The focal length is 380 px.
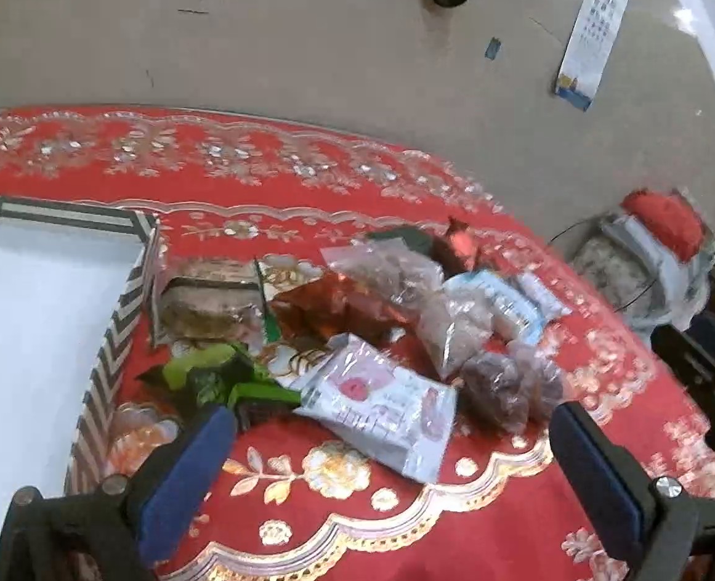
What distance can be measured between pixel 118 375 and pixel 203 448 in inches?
3.34

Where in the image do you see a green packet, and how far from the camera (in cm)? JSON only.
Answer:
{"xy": [212, 373], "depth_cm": 13.4}

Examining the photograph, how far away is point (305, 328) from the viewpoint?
221 mm

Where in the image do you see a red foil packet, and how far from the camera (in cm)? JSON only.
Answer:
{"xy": [335, 305], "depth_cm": 20.0}

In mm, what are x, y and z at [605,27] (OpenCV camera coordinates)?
(618, -689, 638)

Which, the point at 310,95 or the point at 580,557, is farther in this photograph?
the point at 310,95

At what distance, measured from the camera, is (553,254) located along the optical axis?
0.490m

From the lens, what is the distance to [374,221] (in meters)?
0.372

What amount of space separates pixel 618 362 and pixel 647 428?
0.086 m

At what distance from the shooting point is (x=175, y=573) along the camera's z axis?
3.72 inches

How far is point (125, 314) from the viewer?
147 mm

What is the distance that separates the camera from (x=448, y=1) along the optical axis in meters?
0.501

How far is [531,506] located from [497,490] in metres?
0.024

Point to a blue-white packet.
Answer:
(495, 302)

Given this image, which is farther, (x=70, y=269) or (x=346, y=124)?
(x=346, y=124)

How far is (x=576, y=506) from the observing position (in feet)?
0.544

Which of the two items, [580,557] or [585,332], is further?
[585,332]

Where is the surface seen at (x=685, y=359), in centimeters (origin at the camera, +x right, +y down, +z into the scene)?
(16.0, 3.4, 13.2)

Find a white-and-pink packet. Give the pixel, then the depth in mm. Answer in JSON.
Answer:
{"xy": [381, 405], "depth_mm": 171}

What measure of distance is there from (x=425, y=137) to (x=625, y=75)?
0.713 m

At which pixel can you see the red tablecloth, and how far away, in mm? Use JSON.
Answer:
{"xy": [372, 567], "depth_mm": 121}

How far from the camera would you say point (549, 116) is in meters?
0.785
